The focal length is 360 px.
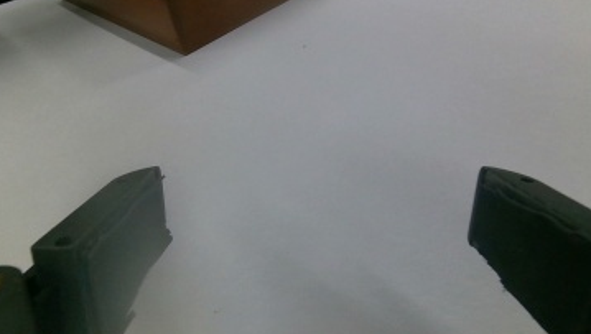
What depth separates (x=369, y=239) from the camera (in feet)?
0.491

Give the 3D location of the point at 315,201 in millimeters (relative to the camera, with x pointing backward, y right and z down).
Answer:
(-167, 9, 16)

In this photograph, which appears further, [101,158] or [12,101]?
[12,101]

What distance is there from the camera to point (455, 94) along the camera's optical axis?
0.689 ft

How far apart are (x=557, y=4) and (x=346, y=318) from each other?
291 millimetres

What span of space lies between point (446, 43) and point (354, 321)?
0.205 meters

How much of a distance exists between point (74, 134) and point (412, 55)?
0.230m

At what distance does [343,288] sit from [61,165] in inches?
6.97

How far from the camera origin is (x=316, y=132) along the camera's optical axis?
0.657 ft

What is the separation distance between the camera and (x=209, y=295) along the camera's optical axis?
0.140 metres

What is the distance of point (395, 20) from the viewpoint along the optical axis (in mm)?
284

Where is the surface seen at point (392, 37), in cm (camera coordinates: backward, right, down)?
(-26.5, 7.2, -9.7)

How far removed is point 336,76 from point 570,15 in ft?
0.584

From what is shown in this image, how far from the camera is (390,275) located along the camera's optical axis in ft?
0.453

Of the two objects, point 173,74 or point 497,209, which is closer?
point 497,209

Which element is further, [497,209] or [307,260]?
[307,260]

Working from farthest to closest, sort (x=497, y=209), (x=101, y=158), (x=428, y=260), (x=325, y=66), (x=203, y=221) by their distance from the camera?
(x=325, y=66)
(x=101, y=158)
(x=203, y=221)
(x=428, y=260)
(x=497, y=209)

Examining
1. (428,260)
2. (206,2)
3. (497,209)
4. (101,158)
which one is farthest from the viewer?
(206,2)

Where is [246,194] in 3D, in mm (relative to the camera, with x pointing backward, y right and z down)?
(-174, -24, 14)

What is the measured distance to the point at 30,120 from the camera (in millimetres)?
243

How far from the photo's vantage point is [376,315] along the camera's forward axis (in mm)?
128

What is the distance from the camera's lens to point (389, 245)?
147mm

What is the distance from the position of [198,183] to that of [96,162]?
7.0cm
